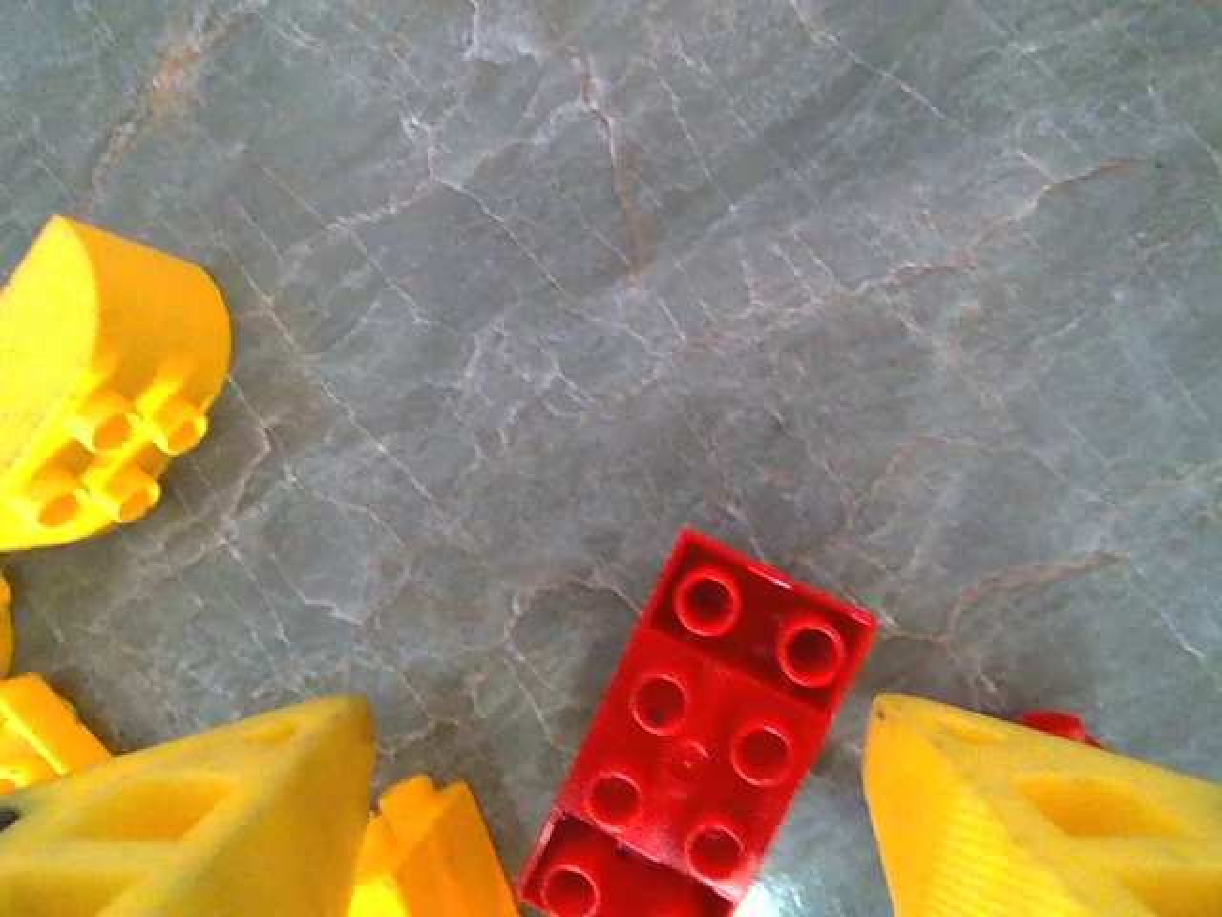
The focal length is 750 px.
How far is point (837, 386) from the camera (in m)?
0.13
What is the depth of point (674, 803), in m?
0.11
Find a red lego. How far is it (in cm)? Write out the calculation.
Location: (739, 663)
Opposite edges: (598, 711), (789, 802)
Apparent span = sqrt((789 - 598)**2 + (802 - 711)**2) = 212 px
Real span ~ 3.0 cm
Depth = focal length * real span / apparent span = 750 * 3.0 / 212 = 10.6 cm
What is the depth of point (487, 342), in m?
0.14
